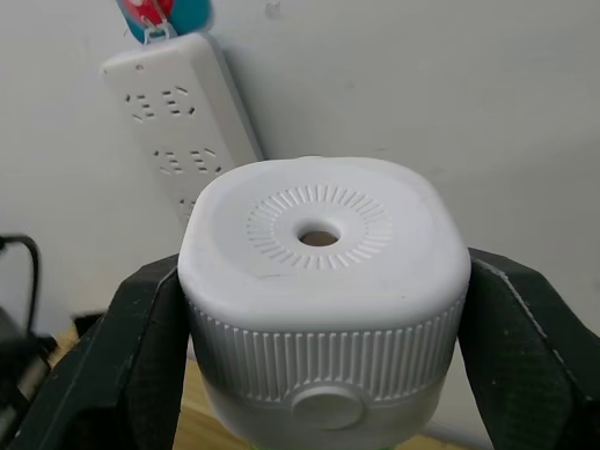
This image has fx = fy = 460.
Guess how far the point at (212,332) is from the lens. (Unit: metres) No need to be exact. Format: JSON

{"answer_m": 0.08}

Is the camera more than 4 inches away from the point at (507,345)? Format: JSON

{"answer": false}

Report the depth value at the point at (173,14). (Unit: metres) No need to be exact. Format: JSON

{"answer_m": 0.26}

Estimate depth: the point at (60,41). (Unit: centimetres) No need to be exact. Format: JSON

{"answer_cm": 32}

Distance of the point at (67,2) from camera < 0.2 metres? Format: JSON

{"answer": false}

